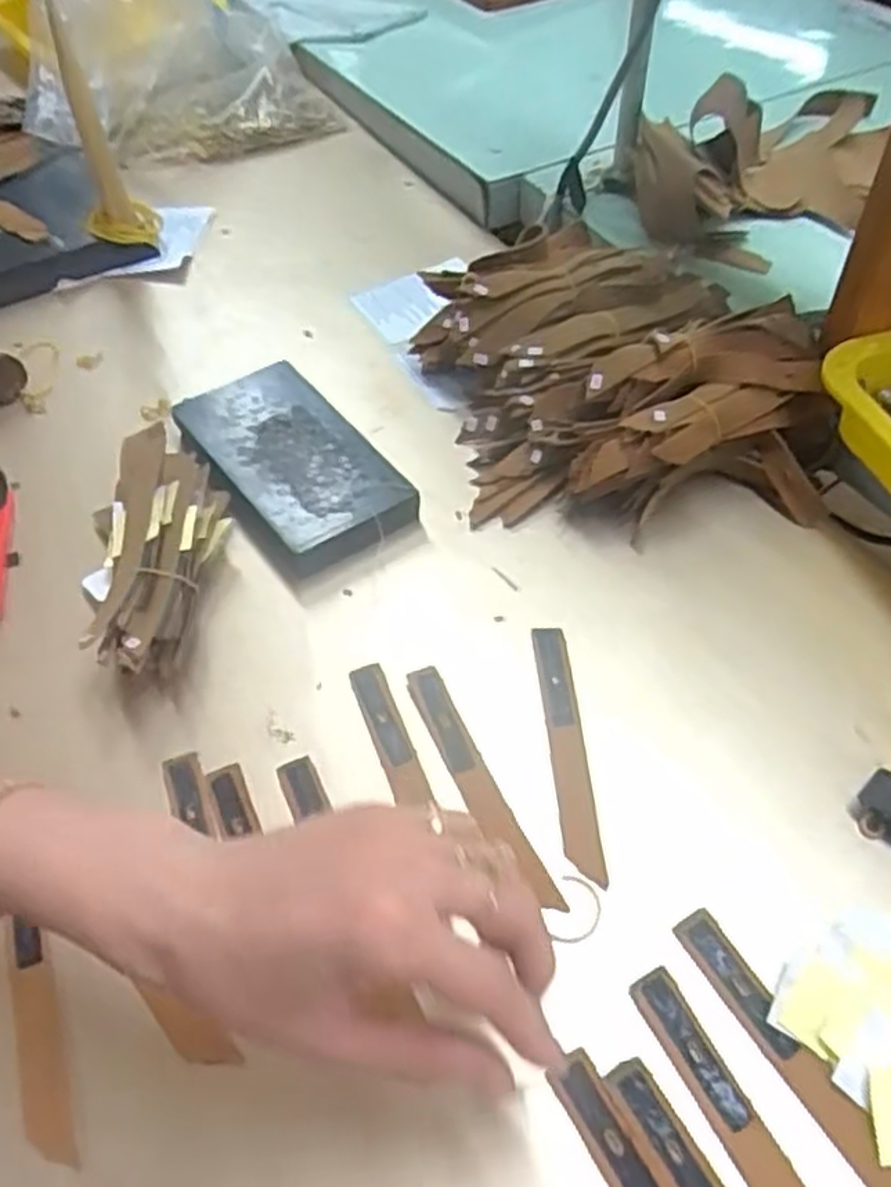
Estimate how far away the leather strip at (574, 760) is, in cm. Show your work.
Opposite edges: (545, 627), (588, 879)
Physical span ≈ 11.8 cm
Span in pixels = √((588 − 545)² + (879 − 627)²) = 256 px
Focal length ≈ 880 px
Distance = focal length × physical span / span in pixels = 880 × 11.8 / 256 = 40.6 cm
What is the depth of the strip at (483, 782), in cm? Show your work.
Opposite edges: (415, 671), (545, 908)
Physical span ≈ 12.1 cm
Span in pixels = √((545 − 415)² + (908 − 671)²) = 270 px
Distance = focal length × physical span / span in pixels = 880 × 12.1 / 270 = 39.4 cm
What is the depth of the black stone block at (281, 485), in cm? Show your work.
Opposite edges: (237, 379), (355, 554)
Physical span ≈ 12.4 cm
Span in pixels = √((355 − 237)² + (554 − 379)²) = 211 px
Distance = focal length × physical span / span in pixels = 880 × 12.4 / 211 = 51.7 cm
